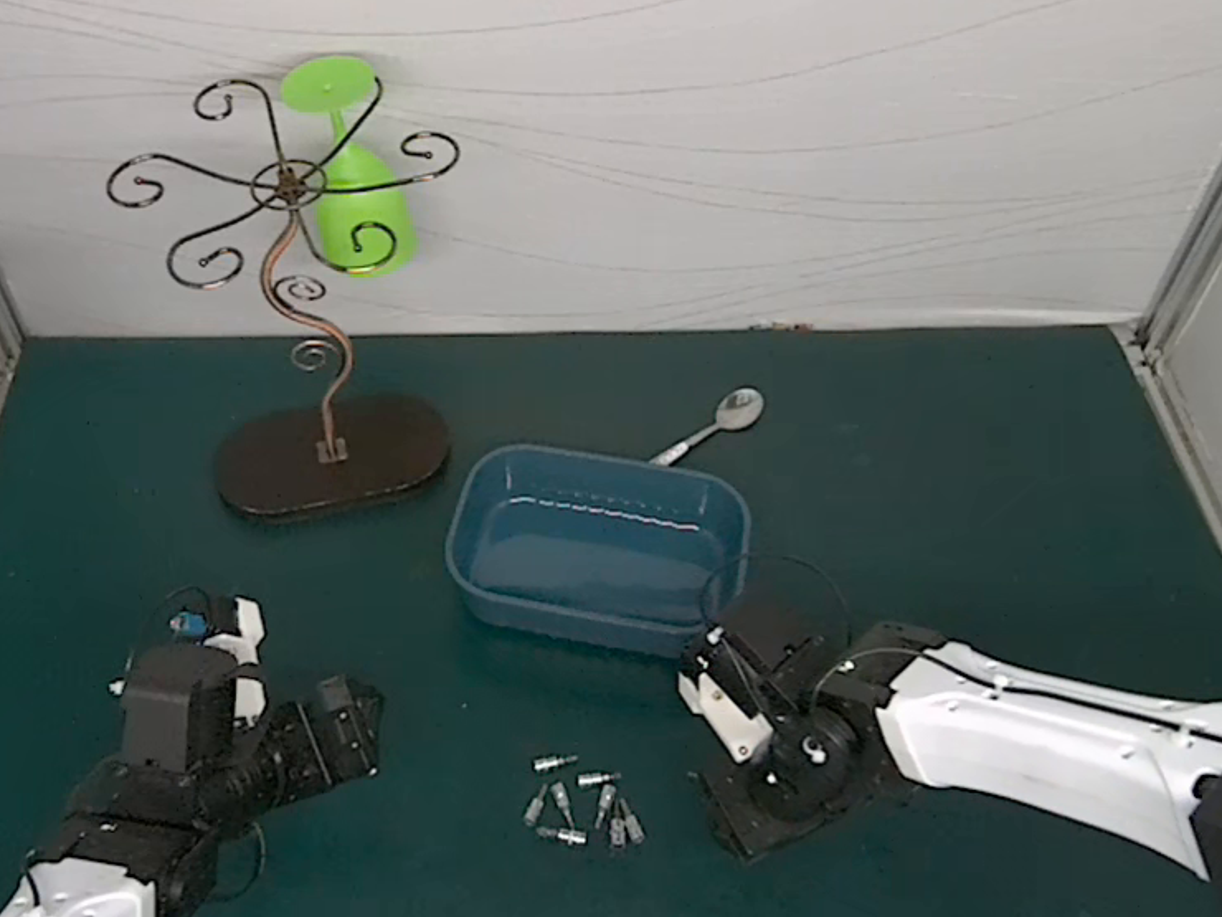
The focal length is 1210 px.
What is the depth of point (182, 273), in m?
0.83
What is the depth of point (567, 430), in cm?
115.3
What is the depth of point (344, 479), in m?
1.11
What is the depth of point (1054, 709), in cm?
57.2
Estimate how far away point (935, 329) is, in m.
1.27
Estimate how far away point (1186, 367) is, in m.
1.26
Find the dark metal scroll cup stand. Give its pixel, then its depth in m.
(286, 473), 1.093 m
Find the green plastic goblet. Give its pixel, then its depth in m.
(362, 225), 0.846 m
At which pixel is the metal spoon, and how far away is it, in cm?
(740, 407), 116.1 cm
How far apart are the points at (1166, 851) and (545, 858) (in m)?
0.49
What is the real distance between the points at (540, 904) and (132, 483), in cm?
53.7
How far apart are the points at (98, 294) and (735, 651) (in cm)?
78.5
